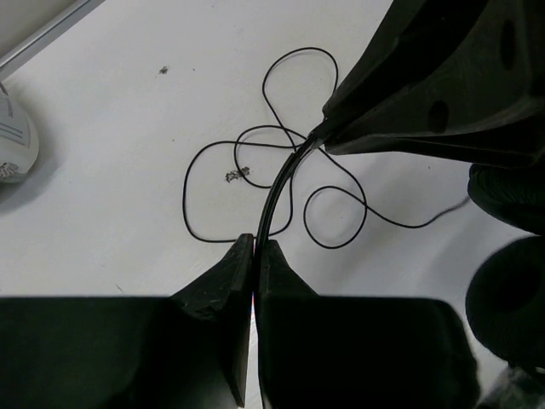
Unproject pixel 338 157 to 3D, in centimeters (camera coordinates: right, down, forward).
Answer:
(7.3, -5.6, 37.0)

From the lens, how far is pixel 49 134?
0.401 meters

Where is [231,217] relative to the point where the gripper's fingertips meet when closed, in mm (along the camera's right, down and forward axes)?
(-39, -6, 212)

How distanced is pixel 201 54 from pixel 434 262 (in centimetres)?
36.1

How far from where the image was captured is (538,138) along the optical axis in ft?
0.319

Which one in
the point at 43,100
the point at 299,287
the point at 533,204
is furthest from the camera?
the point at 43,100

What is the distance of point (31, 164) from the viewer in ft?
1.169

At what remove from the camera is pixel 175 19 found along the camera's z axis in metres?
0.429

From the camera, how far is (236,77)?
403 millimetres

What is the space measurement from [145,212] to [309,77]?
0.808ft

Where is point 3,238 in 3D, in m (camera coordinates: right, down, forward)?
(-0.303, 0.034, 0.373)

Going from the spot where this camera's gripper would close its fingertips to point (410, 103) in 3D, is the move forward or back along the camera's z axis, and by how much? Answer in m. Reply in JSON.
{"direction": "back", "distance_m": 0.055}

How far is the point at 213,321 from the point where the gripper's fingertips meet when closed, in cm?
9.1

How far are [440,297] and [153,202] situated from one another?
0.316m

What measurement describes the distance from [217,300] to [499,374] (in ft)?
1.115

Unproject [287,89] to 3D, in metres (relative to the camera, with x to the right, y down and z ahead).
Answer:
(0.018, -0.140, 0.394)

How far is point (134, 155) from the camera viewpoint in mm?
387

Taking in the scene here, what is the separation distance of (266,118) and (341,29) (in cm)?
15.0

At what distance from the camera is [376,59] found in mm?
108

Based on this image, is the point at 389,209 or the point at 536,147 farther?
the point at 389,209

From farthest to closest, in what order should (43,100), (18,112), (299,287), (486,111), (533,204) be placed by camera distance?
(43,100) > (18,112) > (533,204) > (299,287) > (486,111)

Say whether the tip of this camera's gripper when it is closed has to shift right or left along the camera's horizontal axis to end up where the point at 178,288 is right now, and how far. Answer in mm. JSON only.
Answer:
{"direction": "left", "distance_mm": 92}

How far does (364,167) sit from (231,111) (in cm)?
16.7

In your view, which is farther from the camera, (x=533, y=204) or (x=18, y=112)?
(x=18, y=112)

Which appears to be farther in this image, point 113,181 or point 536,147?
point 113,181

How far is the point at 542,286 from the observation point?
151 millimetres

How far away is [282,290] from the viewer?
0.285 ft
